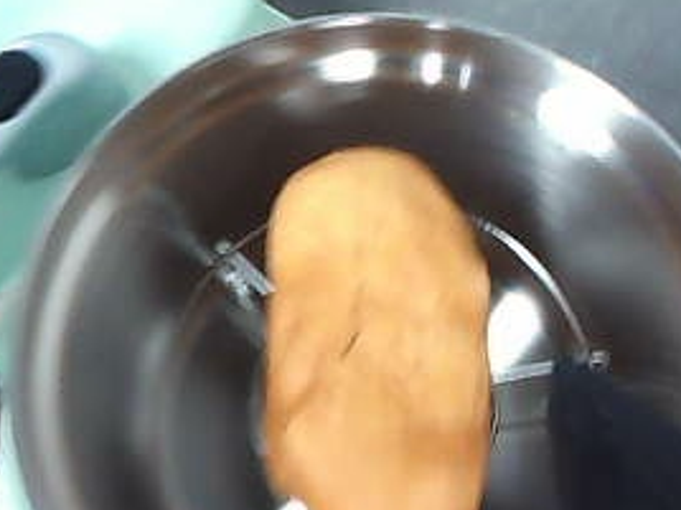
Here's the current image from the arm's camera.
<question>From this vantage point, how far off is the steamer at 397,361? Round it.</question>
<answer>24 centimetres</answer>
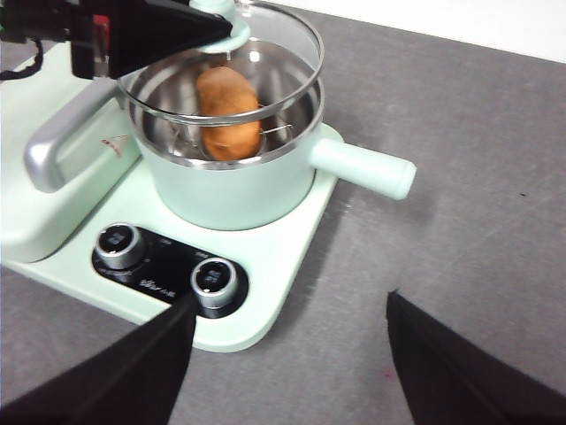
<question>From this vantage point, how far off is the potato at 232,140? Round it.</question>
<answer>31 centimetres</answer>
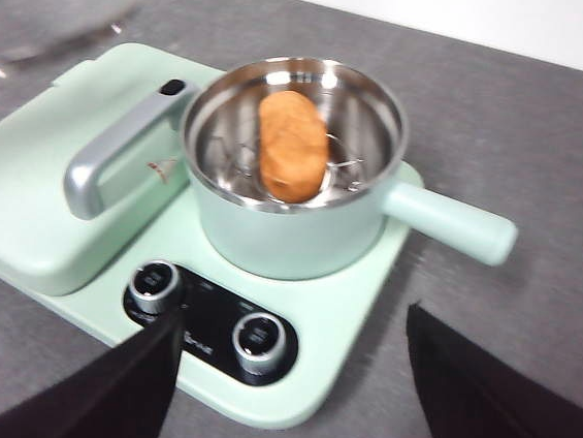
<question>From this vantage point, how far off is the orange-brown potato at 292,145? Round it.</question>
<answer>32 centimetres</answer>
